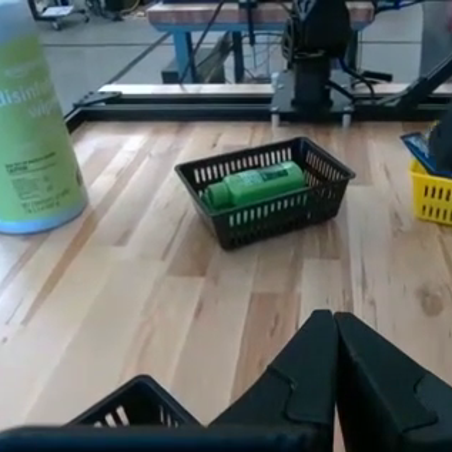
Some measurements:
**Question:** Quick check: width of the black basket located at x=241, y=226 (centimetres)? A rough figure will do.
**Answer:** 16 cm

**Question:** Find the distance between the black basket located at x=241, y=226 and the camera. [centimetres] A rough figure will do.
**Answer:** 43 cm

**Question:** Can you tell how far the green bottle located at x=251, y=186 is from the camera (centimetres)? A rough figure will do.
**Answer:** 46 cm

